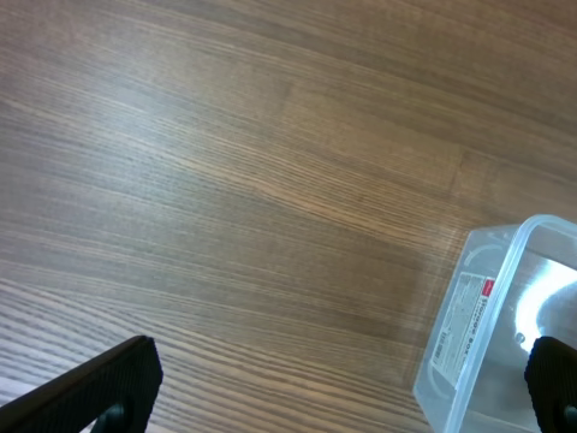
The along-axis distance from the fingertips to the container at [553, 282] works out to 23.0 centimeters.
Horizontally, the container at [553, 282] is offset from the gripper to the right.
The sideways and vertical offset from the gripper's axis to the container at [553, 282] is 19.4 centimeters to the right and 14.1 centimeters down.
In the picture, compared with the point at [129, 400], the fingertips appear higher.
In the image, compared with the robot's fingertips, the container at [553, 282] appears higher.
